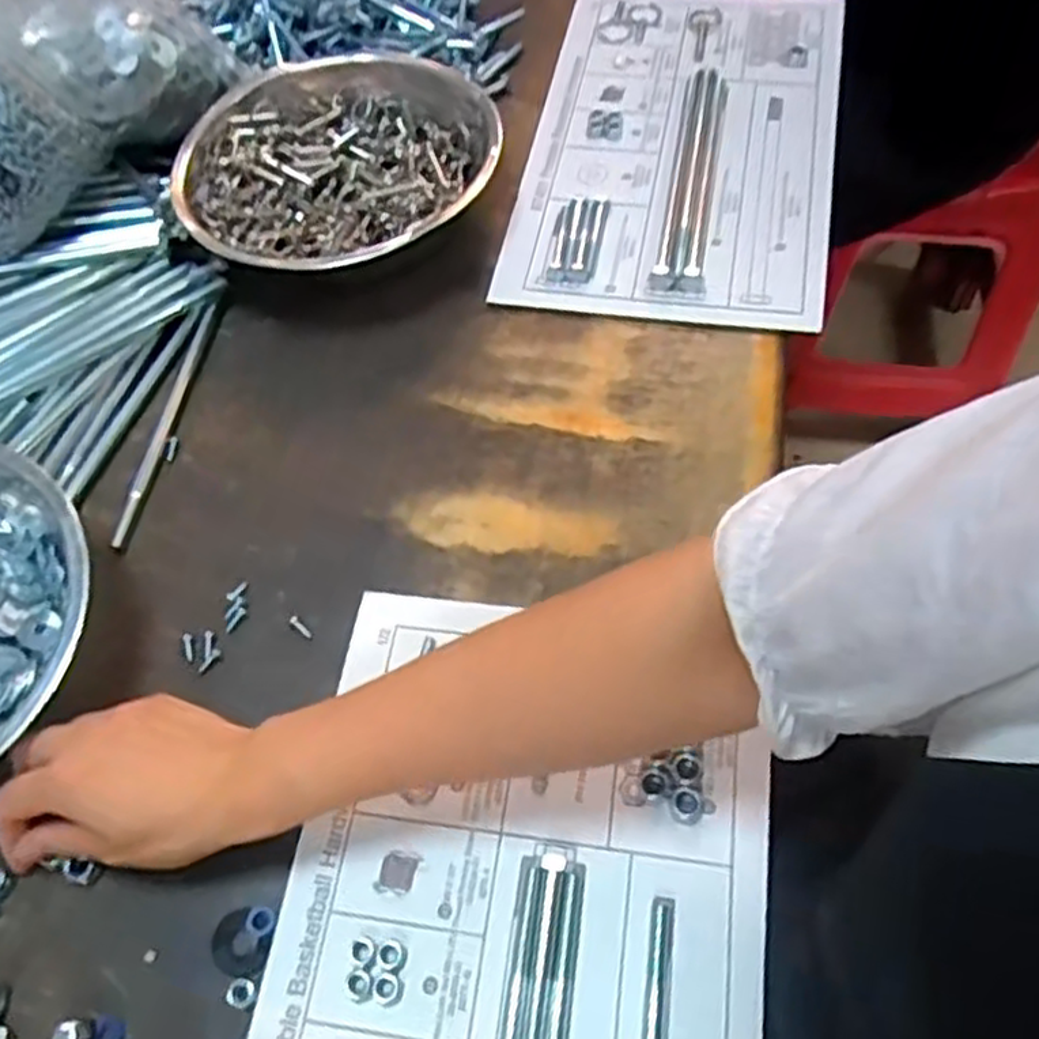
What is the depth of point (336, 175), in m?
0.609
